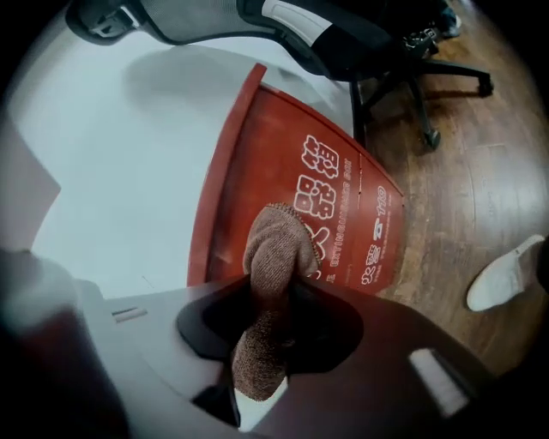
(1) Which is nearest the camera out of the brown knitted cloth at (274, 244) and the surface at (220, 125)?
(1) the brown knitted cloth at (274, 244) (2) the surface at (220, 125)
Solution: 1
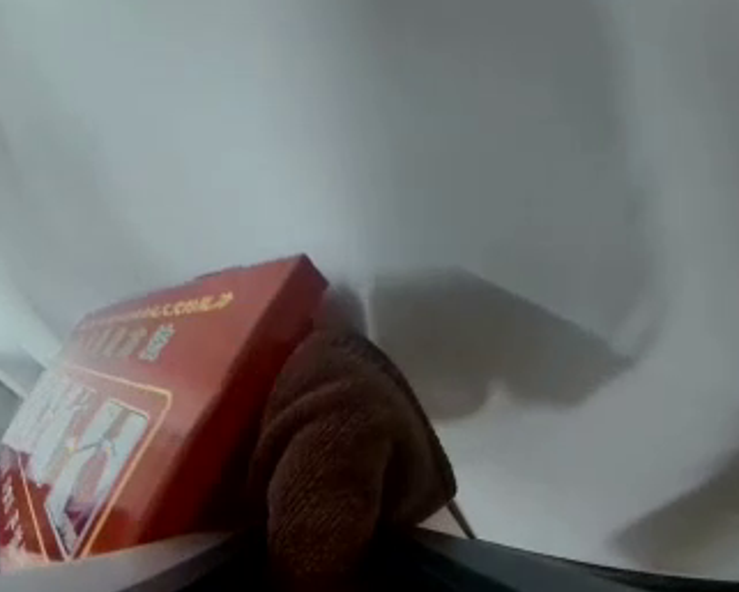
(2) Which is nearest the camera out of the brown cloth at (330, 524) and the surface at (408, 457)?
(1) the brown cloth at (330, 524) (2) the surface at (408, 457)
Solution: 1
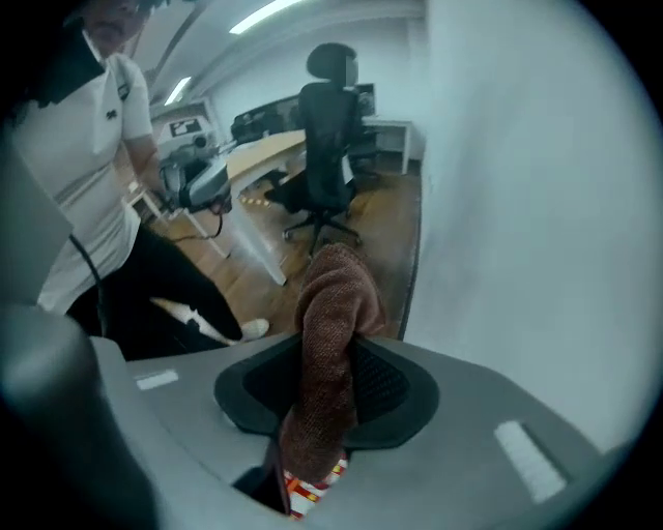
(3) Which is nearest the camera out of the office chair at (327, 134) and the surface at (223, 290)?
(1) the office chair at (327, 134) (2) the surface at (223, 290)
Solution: 1
